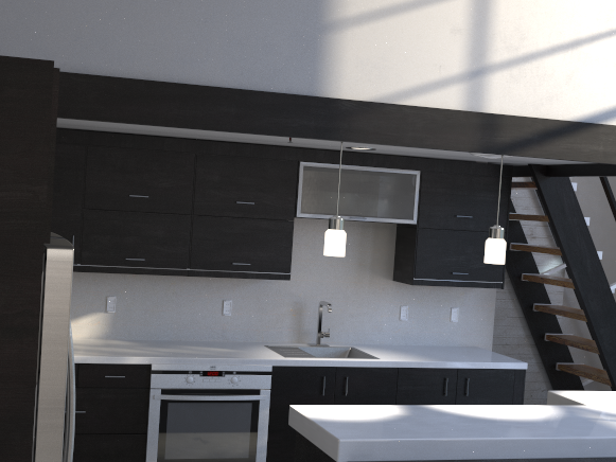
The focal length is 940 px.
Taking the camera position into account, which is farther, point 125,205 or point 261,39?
point 125,205

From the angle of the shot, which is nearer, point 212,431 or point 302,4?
point 302,4

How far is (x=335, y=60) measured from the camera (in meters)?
4.35

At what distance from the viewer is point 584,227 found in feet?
22.8

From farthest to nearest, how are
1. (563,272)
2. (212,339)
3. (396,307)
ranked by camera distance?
(563,272) > (396,307) > (212,339)

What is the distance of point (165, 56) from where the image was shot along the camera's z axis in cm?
407

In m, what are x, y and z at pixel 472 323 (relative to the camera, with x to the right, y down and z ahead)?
(1.25, 0.71, 7.31)

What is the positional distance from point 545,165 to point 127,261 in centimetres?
302

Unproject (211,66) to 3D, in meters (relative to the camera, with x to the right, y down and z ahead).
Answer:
(-0.43, -0.73, 4.15)

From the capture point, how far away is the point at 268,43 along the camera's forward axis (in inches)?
167

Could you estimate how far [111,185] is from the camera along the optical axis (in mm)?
5990

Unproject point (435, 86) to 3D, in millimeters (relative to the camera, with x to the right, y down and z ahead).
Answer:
(601, -687, 4522)

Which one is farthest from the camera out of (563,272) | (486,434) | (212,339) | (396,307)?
(563,272)

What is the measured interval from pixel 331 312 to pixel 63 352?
486cm

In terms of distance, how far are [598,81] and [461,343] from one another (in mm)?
2956

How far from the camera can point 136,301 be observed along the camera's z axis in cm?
642

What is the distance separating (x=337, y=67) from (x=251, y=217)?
7.04 feet

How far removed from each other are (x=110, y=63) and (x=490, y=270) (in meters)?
3.81

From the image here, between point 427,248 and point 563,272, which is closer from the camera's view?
point 427,248

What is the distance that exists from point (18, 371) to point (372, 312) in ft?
16.7

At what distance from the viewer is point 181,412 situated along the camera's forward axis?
5854 mm

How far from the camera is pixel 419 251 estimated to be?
676cm

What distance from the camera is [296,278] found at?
680cm
